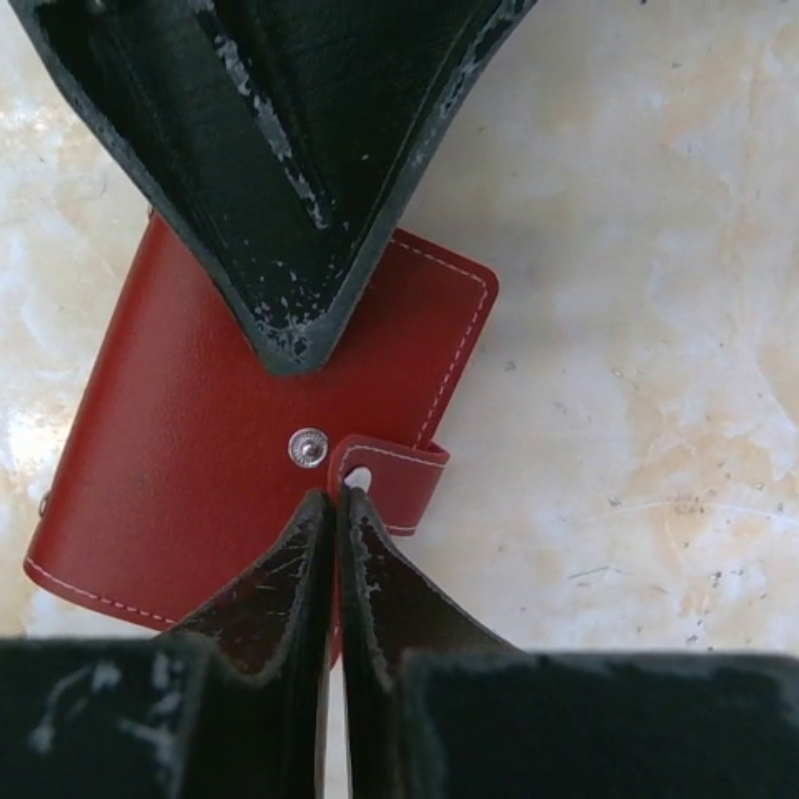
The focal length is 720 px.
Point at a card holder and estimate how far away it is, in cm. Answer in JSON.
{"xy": [207, 440], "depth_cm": 15.5}
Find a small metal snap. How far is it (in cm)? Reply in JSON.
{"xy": [310, 440], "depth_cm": 15.8}
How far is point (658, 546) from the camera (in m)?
0.204
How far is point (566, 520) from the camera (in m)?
0.197
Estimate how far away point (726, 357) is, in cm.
19.2
